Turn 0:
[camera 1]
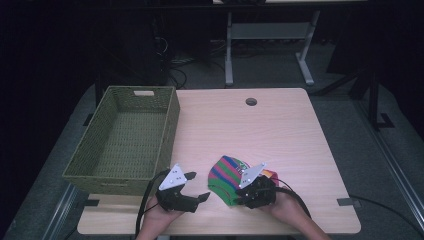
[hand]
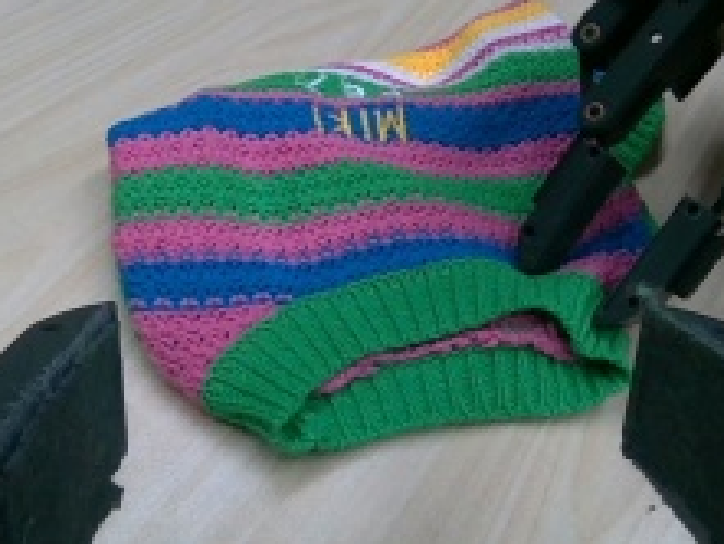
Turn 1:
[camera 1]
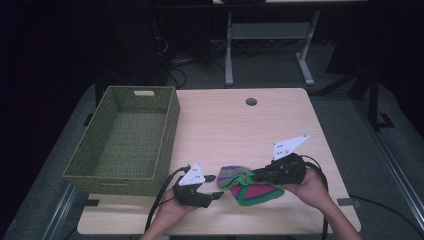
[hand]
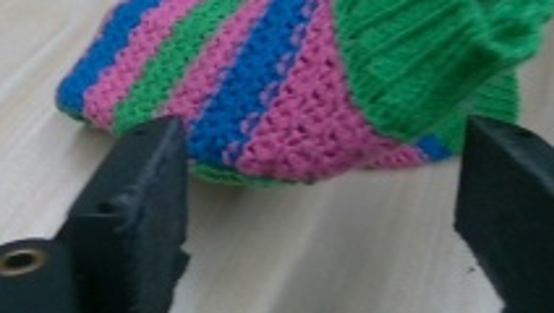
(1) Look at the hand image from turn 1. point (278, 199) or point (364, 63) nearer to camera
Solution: point (364, 63)
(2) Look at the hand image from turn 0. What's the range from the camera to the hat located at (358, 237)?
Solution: 8.1 inches
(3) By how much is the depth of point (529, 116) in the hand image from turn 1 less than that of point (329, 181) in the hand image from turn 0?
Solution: 1.1 inches
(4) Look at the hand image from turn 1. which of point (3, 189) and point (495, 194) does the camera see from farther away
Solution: point (3, 189)
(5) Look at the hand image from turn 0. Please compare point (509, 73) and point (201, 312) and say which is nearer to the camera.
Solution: point (201, 312)
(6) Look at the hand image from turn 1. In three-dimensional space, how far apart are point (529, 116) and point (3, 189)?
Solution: 6.5 inches
